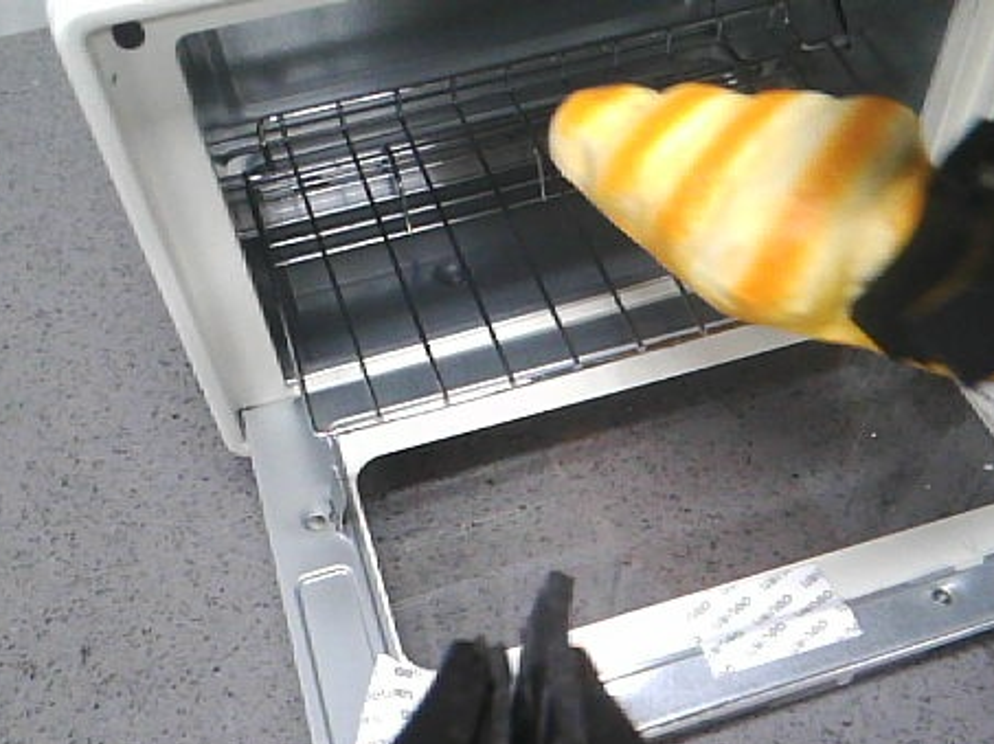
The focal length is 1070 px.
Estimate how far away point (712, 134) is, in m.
0.30
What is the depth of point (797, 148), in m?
0.29
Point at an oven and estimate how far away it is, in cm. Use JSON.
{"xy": [446, 363], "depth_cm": 40.4}
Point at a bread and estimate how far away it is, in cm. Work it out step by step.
Pixel: (773, 198)
Edges: (709, 302), (751, 96)
Size in the image = sqrt((751 - 709)**2 + (302 - 96)**2) = 210 px
Real size ~ 5.9 cm
Depth = focal length * real size / size in the image = 1070 * 5.9 / 210 = 30.1 cm
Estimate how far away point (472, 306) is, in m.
0.42
